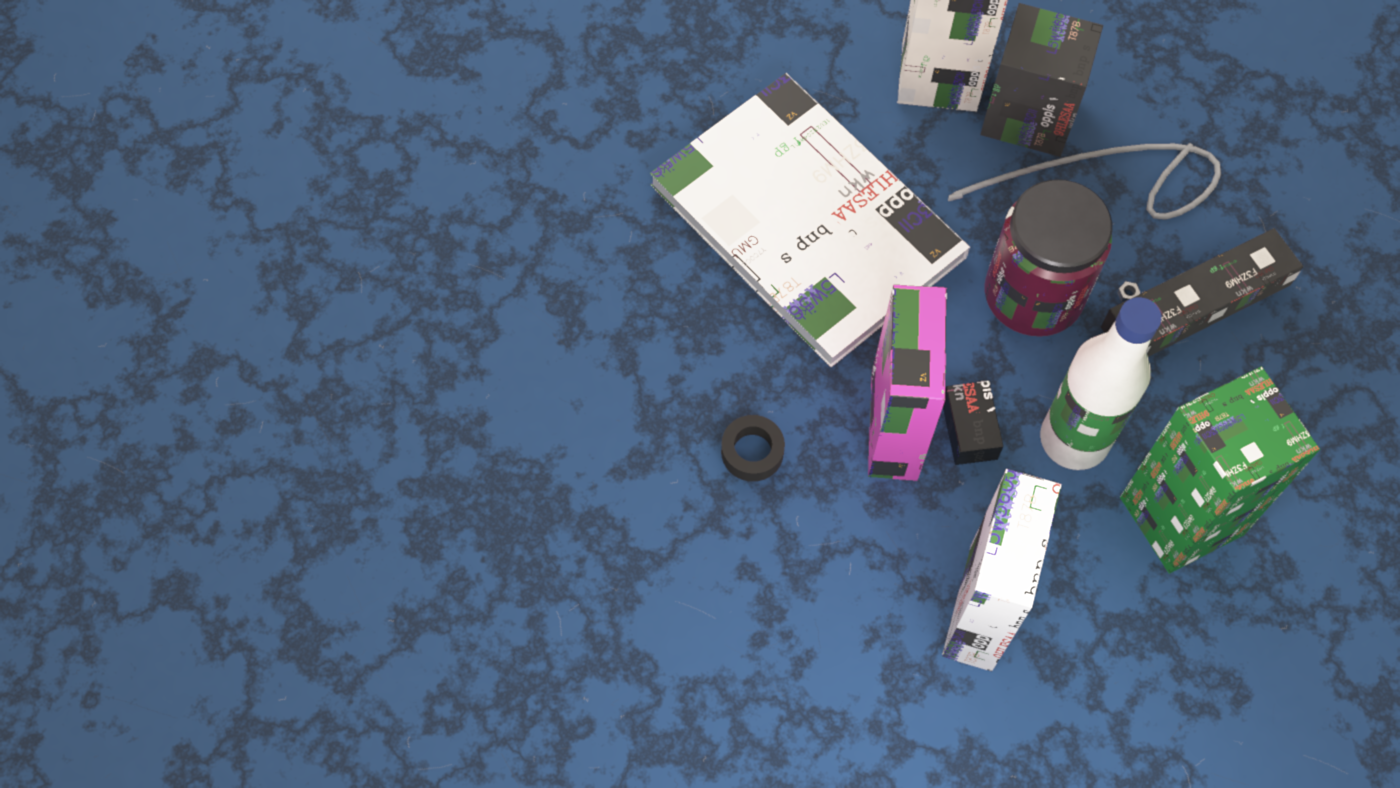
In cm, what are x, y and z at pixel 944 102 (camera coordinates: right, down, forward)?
(22.6, -26.9, 160.6)

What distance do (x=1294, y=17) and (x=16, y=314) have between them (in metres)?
1.21

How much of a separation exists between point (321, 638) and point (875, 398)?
0.49 meters

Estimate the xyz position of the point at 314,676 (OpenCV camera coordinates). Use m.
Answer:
(-0.308, 0.226, 1.391)

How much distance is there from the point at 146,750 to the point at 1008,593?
681 mm

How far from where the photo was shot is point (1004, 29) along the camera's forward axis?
5.419 ft

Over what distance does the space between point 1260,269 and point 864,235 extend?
0.34m

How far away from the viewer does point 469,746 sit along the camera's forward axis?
1.37 m

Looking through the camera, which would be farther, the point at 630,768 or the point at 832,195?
the point at 832,195

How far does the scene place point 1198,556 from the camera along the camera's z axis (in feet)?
4.68

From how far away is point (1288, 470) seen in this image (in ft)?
4.21

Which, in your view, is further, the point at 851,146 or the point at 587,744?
the point at 851,146

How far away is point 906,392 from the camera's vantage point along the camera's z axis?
1311mm

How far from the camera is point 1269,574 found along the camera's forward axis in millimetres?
1433

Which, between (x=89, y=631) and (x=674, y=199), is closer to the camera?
(x=89, y=631)

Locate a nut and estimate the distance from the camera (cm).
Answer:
(1128, 287), 153.6 cm

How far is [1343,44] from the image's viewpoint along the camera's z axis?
5.408 feet

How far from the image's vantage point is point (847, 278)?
1.52m
